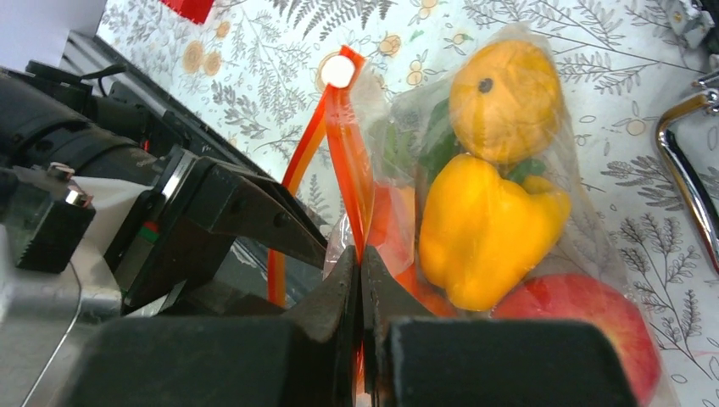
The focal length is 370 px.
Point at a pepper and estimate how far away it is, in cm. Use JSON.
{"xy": [495, 218], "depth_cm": 17.8}
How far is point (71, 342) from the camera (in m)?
0.09
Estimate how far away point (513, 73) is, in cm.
18.4
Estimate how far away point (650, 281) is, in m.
0.21
